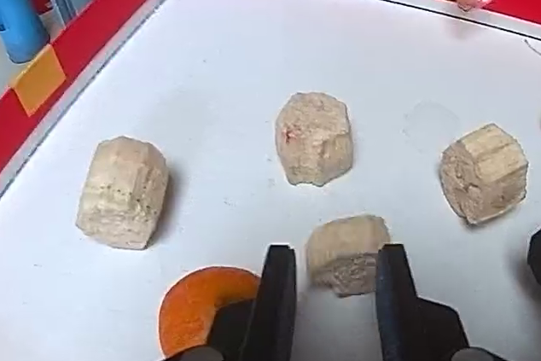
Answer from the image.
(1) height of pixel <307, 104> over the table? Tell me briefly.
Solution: It's 2.0 cm up.
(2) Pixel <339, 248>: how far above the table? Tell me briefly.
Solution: Its height is 2.2 cm.
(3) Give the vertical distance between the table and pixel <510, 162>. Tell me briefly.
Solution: Its height is 2.5 cm.
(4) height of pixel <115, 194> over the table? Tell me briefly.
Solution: Its height is 2.4 cm.
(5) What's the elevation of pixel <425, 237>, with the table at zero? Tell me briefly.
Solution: Its height is 0.0 cm.
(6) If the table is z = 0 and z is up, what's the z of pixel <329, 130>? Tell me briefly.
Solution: It's 2.0 cm up.
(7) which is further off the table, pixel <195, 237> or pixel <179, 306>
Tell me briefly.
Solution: It's pixel <179, 306>.
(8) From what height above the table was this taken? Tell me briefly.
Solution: The camera is at 14.0 cm.
